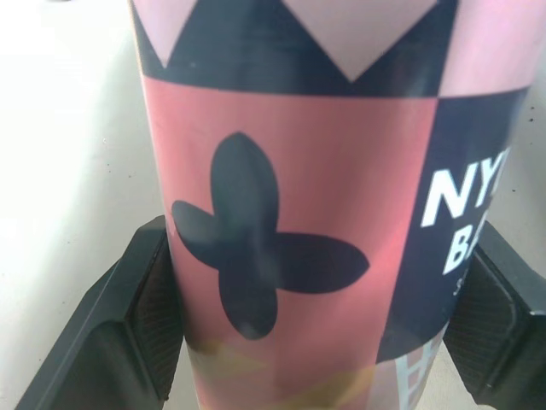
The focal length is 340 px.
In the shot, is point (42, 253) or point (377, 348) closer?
point (377, 348)

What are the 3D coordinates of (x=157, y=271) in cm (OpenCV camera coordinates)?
(-2.3, 1.3, 6.5)

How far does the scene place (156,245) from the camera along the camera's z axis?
0.07 m

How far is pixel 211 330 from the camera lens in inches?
2.47

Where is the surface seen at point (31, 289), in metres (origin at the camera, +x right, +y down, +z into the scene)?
(-0.105, 0.037, 0.143)

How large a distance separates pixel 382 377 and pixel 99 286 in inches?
2.16

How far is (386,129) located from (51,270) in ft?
0.51

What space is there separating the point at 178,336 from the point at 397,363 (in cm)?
4.5

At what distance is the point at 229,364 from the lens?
0.210 ft

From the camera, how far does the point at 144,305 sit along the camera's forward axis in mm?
60

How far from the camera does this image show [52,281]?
0.14 meters

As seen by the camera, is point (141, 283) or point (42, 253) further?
point (42, 253)

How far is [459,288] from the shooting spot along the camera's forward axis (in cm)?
6.3

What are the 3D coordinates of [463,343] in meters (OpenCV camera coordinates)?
(0.039, 0.029, 0.068)

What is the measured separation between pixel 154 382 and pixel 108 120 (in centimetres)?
16.5

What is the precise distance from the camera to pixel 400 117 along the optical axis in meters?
0.05

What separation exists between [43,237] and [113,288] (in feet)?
0.41

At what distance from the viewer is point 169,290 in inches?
2.70

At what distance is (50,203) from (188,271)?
0.466 ft

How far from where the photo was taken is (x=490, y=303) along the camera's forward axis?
0.06m

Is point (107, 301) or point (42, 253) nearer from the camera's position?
point (107, 301)
